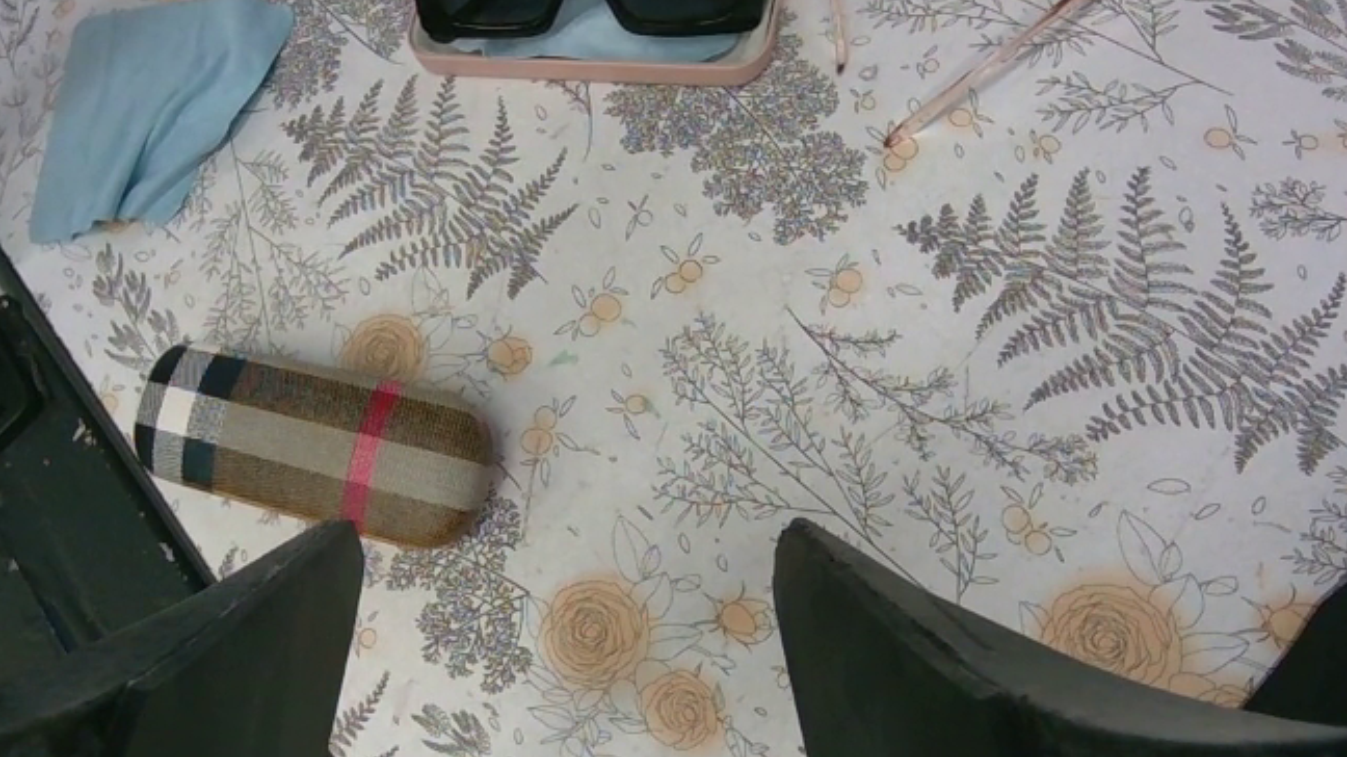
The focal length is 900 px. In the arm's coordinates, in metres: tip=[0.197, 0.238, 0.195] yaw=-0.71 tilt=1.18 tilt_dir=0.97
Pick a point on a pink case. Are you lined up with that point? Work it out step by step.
Pink case: pixel (738, 65)
Spot straight below the gripper: (701, 618)
Gap right in the picture: about 0.028 m
Gap up in the picture: about 0.224 m
Picture right, in the arm's axes = (cos(yaw), sin(yaw)) = (cos(-0.71), sin(-0.71)) = (0.758, -0.652)
Picture up, in the arm's axes = (-sin(yaw), cos(yaw)) = (0.652, 0.758)
Move = gap right * picture right + gap up * picture up = 0.028 * (0.758, -0.652) + 0.224 * (0.652, 0.758) = (0.167, 0.152) m
New position = tip + move = (0.197, 0.238) + (0.167, 0.152) = (0.364, 0.390) m
Length of the move = sqrt(0.167^2 + 0.152^2) = 0.226 m
Lined up (within 0.02 m)? 0.226 >= 0.02, so no
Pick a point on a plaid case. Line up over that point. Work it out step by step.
Plaid case: pixel (323, 444)
Spot straight below the gripper: (701, 618)
Gap right in the picture: about -0.134 m
Gap up in the picture: about 0.064 m
Picture right, in the arm's axes = (cos(yaw), sin(yaw)) = (cos(-0.71), sin(-0.71)) = (0.758, -0.652)
Picture up, in the arm's axes = (-sin(yaw), cos(yaw)) = (0.652, 0.758)
Move = gap right * picture right + gap up * picture up = -0.134 * (0.758, -0.652) + 0.064 * (0.652, 0.758) = (-0.060, 0.136) m
New position = tip + move = (0.197, 0.238) + (-0.060, 0.136) = (0.137, 0.374) m
Length of the move = sqrt((-0.060)^2 + 0.136^2) = 0.149 m
Lined up already (within 0.02 m)? 0.149 >= 0.02, so no
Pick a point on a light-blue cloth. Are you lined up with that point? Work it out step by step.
Light-blue cloth: pixel (171, 61)
Spot straight below the gripper: (701, 618)
Gap right in the picture: about -0.255 m
Gap up in the picture: about 0.283 m
Picture right, in the arm's axes = (cos(yaw), sin(yaw)) = (cos(-0.71), sin(-0.71)) = (0.758, -0.652)
Picture up, in the arm's axes = (-sin(yaw), cos(yaw)) = (0.652, 0.758)
Move = gap right * picture right + gap up * picture up = -0.255 * (0.758, -0.652) + 0.283 * (0.652, 0.758) = (-0.009, 0.381) m
New position = tip + move = (0.197, 0.238) + (-0.009, 0.381) = (0.188, 0.619) m
Length of the move = sqrt((-0.009)^2 + 0.381^2) = 0.381 m
Lined up (within 0.02 m)? 0.381 >= 0.02, so no
